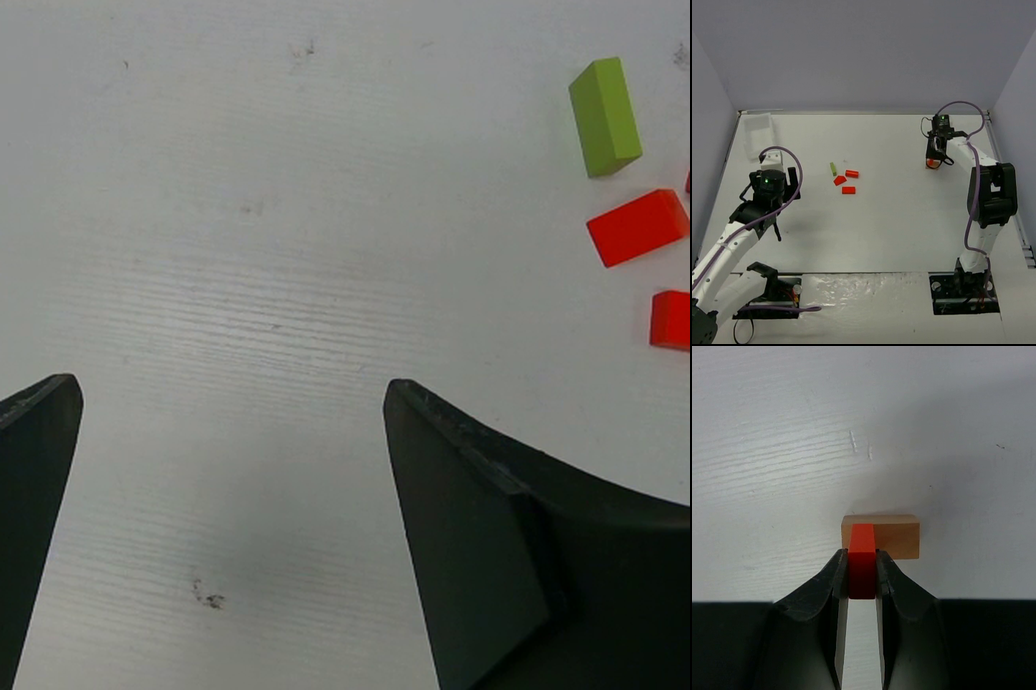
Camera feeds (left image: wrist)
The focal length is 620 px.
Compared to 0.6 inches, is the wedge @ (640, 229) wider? Yes
